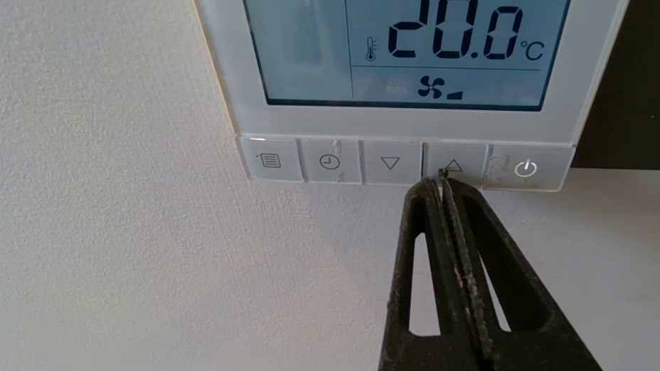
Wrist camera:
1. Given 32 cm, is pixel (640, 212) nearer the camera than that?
yep
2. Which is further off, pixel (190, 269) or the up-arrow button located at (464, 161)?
pixel (190, 269)
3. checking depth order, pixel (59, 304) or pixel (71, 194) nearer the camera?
pixel (71, 194)
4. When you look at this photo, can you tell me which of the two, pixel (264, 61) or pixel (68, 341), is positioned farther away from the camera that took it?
pixel (68, 341)
